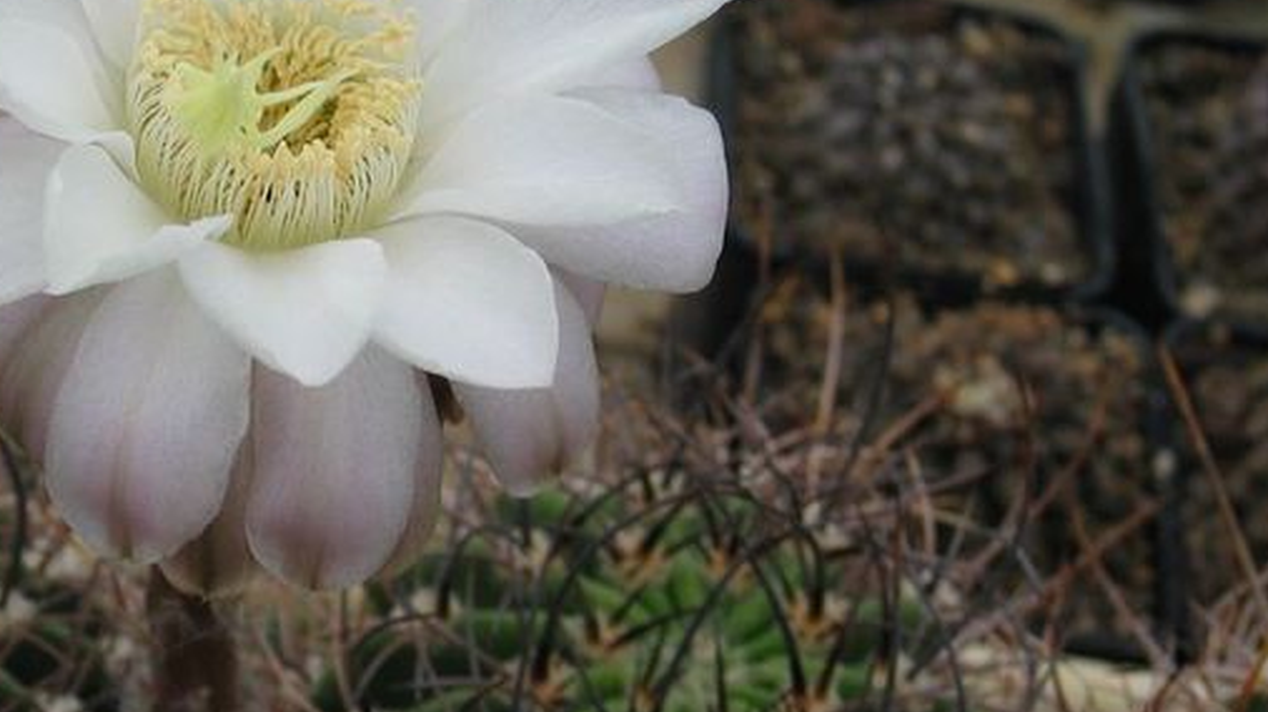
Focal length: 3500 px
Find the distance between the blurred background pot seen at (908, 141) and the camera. Approximately 574 millimetres.
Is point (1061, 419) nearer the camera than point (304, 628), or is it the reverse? Point (304, 628).
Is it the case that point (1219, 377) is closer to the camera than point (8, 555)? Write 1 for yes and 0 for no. 0
